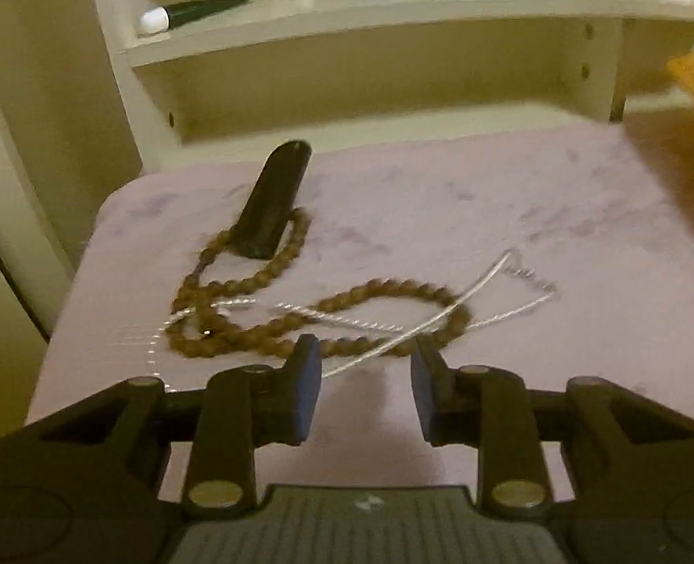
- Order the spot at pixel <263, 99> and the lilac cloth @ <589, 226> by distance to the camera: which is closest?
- The lilac cloth @ <589, 226>.
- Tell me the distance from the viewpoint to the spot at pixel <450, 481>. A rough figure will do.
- About 17 centimetres.
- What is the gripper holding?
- Nothing, it's empty.
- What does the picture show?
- A robot gripper faces a brown bead necklace, a silvery-white chain or cord and a dark elongated object on a pale pinkish surface, with cream shelving behind.
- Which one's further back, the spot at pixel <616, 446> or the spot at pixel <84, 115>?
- That's the spot at pixel <84, 115>.
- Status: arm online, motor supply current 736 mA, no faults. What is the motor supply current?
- 736 mA
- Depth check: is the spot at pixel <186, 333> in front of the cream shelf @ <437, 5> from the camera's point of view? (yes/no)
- Yes.
